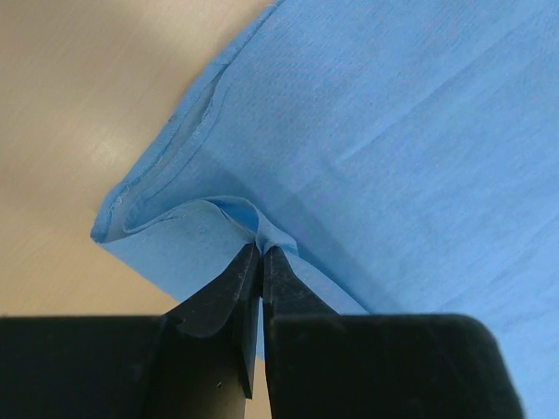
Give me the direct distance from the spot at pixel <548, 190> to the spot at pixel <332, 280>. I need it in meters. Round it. 0.13 meters
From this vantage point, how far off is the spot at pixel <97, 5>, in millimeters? 147 millimeters
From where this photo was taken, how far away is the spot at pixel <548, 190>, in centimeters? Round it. 20 centimeters
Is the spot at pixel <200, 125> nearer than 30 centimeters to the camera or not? yes
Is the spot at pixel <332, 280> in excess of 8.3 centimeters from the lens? yes
